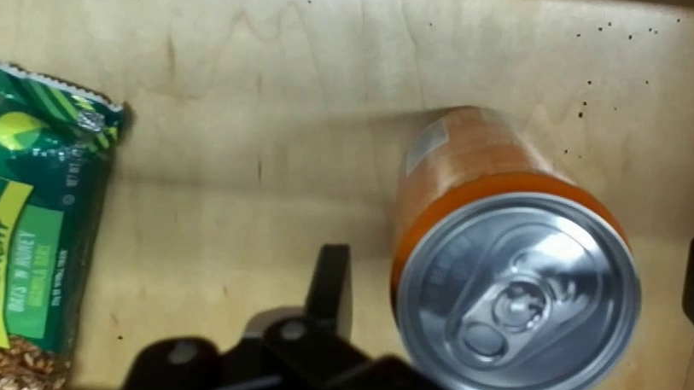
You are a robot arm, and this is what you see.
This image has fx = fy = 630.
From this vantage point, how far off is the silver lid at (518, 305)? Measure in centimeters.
Roughly 14.0 centimeters from the viewpoint.
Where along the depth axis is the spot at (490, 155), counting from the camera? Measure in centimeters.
Depth: 16.2 centimeters.
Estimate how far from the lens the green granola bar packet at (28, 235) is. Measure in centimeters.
It's about 23.3 centimeters away.
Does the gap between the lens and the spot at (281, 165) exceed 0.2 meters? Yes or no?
yes
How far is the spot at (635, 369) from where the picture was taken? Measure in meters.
0.252 meters from the camera.
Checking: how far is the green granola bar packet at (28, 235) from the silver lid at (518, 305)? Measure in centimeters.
It comes to 17.8 centimeters.
